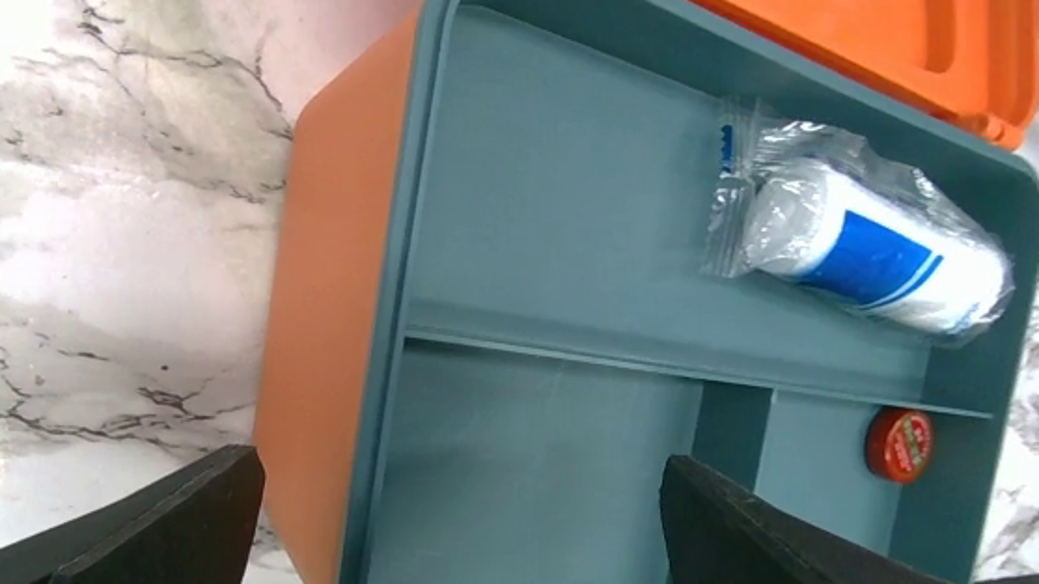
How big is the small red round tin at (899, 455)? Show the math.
Actual size ≈ 2.5 cm
Endpoints: (899, 409), (899, 482)
Size in pixels = 482 - 409 = 73 px
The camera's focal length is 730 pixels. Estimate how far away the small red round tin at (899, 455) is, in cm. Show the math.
Depth = focal length * actual size / size in pixels = 730 * 2.5 / 73 = 25.0 cm
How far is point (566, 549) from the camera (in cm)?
19.1
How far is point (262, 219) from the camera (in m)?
0.24
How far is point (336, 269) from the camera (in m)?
0.16
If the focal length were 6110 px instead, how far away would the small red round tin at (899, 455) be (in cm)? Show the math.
Depth = focal length * actual size / size in pixels = 6110 * 2.5 / 73 = 209.2 cm
